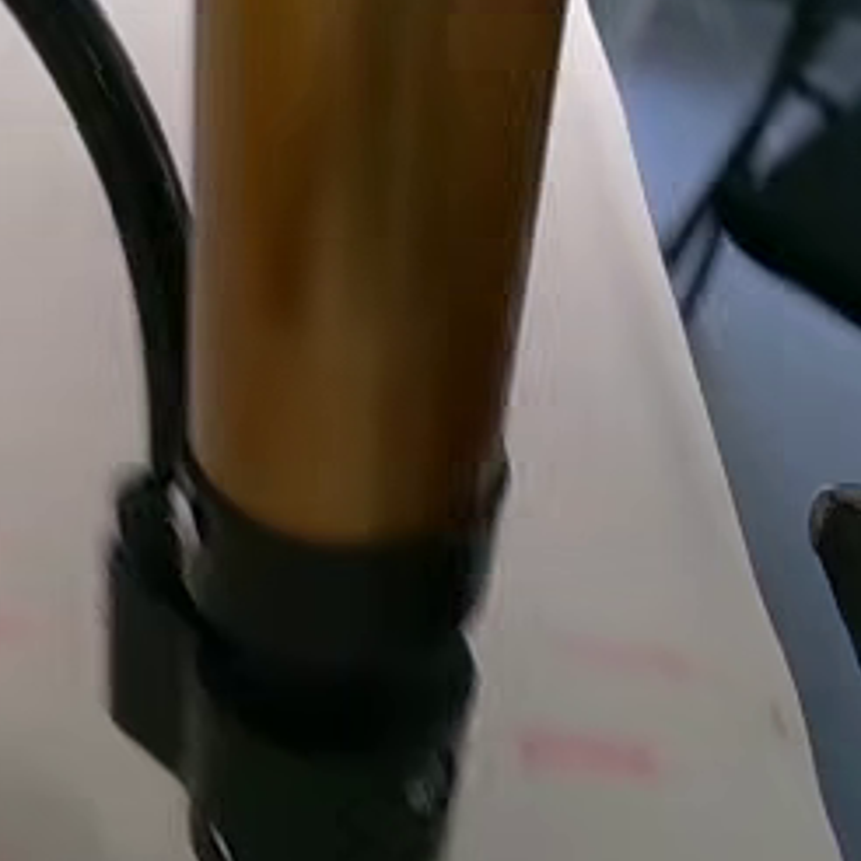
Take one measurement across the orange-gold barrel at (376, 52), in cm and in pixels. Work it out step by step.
True size ≈ 2.1 cm
Edge pixels: (200, 46), (553, 59)
Size in pixels = sqrt((553 - 200)^2 + (59 - 46)^2) = 353 px
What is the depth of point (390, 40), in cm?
7.8
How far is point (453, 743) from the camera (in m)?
0.106
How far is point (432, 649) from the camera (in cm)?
9.8
